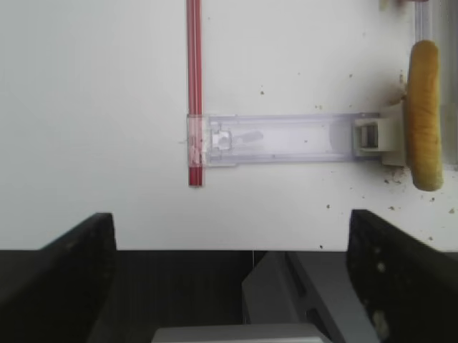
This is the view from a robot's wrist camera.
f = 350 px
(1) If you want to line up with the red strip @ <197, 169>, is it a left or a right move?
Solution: Left
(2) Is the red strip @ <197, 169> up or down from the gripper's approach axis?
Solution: Down
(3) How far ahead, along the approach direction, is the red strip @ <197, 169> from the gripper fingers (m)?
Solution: Around 0.140 m
